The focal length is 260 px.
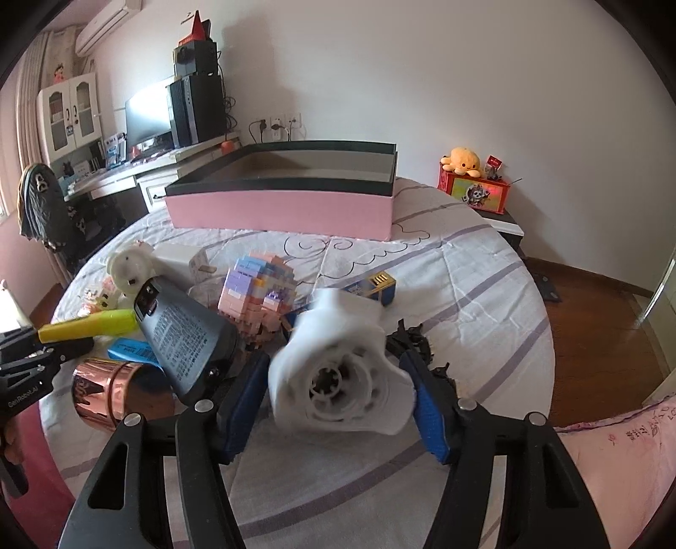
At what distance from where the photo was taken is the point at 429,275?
200 millimetres

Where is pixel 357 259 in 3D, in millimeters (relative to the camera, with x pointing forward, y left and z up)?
(222, -21, 26)

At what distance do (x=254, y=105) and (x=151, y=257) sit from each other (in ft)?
4.48

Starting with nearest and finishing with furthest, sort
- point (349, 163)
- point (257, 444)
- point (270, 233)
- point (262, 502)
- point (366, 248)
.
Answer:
point (262, 502) → point (257, 444) → point (366, 248) → point (270, 233) → point (349, 163)

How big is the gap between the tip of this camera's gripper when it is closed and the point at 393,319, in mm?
56

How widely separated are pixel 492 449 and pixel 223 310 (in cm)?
12.9

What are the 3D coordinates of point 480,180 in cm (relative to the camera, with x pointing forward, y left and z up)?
(96.3, -66.4, 48.9)

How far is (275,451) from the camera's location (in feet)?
0.34

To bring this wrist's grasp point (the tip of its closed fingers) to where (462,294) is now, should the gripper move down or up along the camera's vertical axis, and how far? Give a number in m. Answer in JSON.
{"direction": "up", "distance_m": 0.032}

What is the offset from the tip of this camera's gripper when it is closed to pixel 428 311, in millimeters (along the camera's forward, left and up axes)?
(41, -64, 21)

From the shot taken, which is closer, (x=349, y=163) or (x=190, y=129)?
(x=349, y=163)

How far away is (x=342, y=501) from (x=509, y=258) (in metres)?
0.25

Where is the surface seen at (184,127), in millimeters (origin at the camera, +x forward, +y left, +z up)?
(914, 704, 768)

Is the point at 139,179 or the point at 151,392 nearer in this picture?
the point at 151,392

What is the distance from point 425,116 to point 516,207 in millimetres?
725

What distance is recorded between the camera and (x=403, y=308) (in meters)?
0.17

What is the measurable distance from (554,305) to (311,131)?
65.98 inches

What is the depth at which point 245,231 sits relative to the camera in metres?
0.27

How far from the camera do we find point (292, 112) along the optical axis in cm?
111.5

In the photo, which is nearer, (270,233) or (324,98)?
(270,233)

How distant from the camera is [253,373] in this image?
0.09m

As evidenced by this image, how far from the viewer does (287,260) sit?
0.734 ft

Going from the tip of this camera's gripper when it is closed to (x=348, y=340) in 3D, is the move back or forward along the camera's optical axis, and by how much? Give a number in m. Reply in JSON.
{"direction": "back", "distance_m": 0.036}

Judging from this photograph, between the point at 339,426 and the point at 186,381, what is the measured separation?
70 mm

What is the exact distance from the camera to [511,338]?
0.478ft

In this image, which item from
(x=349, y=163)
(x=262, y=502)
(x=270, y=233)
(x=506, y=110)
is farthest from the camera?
(x=506, y=110)

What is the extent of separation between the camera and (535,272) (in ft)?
4.28
